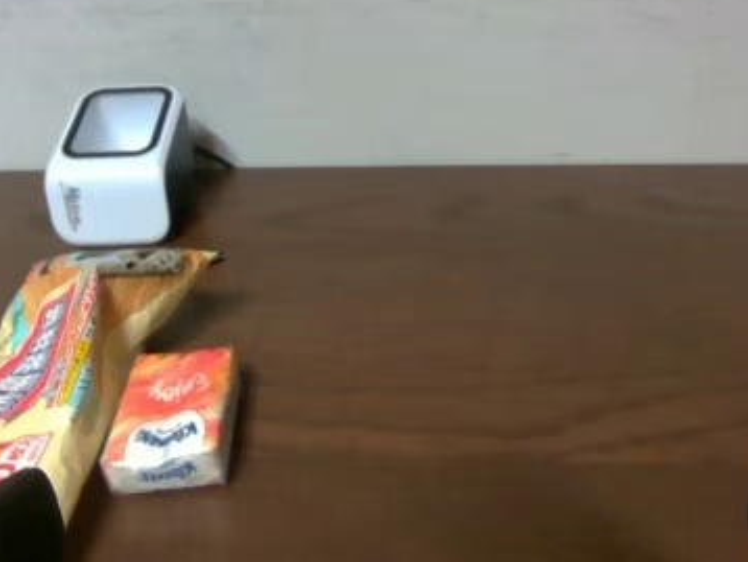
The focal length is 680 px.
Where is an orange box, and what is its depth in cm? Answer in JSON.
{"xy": [168, 452], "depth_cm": 29.2}
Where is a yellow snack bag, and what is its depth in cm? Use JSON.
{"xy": [24, 412], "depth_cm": 29.8}
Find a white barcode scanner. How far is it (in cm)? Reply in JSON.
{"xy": [120, 164], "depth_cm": 48.1}
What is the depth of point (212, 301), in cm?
43.6
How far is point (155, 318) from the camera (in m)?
0.368
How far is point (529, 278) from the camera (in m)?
0.445
